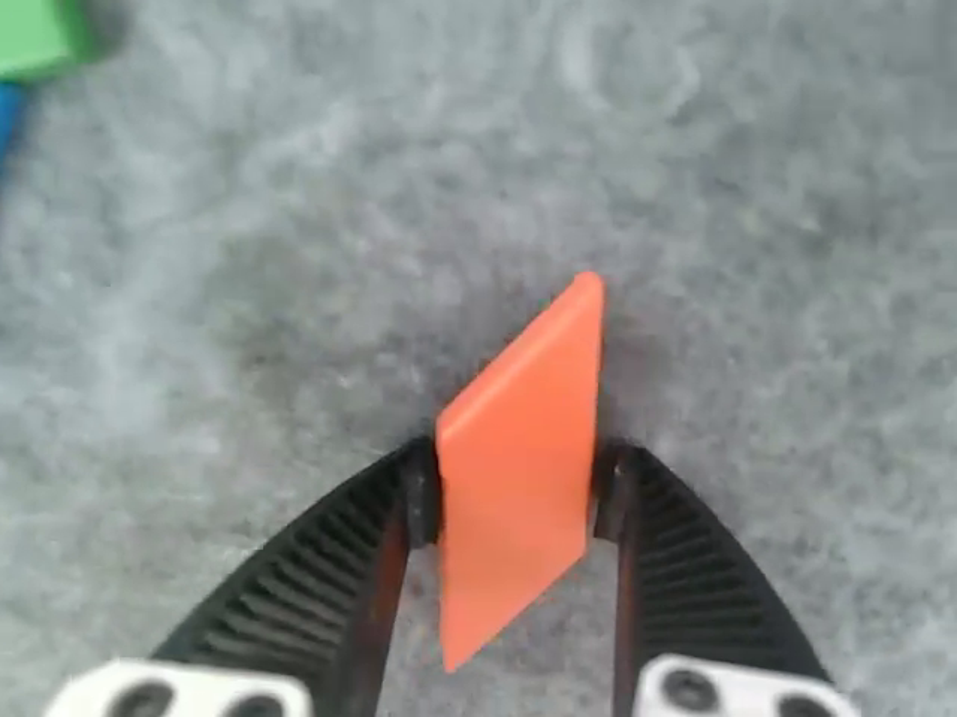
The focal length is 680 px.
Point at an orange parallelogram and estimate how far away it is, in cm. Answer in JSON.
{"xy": [521, 448], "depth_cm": 11.1}
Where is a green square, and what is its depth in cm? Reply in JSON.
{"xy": [38, 38], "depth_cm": 8.8}
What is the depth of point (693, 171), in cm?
10.7
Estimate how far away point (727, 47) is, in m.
0.102
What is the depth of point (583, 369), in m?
0.107
